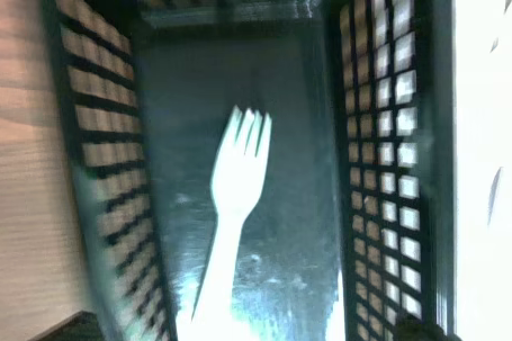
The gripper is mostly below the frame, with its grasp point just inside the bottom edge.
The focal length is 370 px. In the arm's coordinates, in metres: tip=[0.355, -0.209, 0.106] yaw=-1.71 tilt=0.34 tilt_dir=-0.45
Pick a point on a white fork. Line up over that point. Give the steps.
White fork: pixel (240, 193)
Where the gripper would land: (221, 237)
Error right in the picture ≈ 0.011 m
Error up in the picture ≈ 0.026 m
Picture right, in the arm's axes = (cos(yaw), sin(yaw)) = (cos(-1.71), sin(-1.71)) = (-0.139, -0.990)
Picture up, in the arm's axes = (-sin(yaw), cos(yaw)) = (0.990, -0.139)
Move = error right * picture right + error up * picture up = 0.011 * (-0.139, -0.990) + 0.026 * (0.990, -0.139) = (0.024, -0.015) m
Goal = tip + move = (0.355, -0.209) + (0.024, -0.015) = (0.379, -0.224) m
Distance to move = sqrt(0.024^2 + (-0.015)^2) = 0.028 m
Already lined up (within 0.02 m)? 0.028 >= 0.02, so no
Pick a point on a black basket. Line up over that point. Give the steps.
Black basket: pixel (95, 169)
Where the gripper would land: (221, 237)
Error right in the picture ≈ -0.047 m
Error up in the picture ≈ 0.041 m
Picture right, in the arm's axes = (cos(yaw), sin(yaw)) = (cos(-1.71), sin(-1.71)) = (-0.139, -0.990)
Picture up, in the arm's axes = (-sin(yaw), cos(yaw)) = (0.990, -0.139)
Move = error right * picture right + error up * picture up = -0.047 * (-0.139, -0.990) + 0.041 * (0.990, -0.139) = (0.047, 0.041) m
Goal = tip + move = (0.355, -0.209) + (0.047, 0.041) = (0.402, -0.168) m
Distance to move = sqrt(0.047^2 + 0.041^2) = 0.062 m
Already lined up (within 0.02 m)? 0.062 >= 0.02, so no
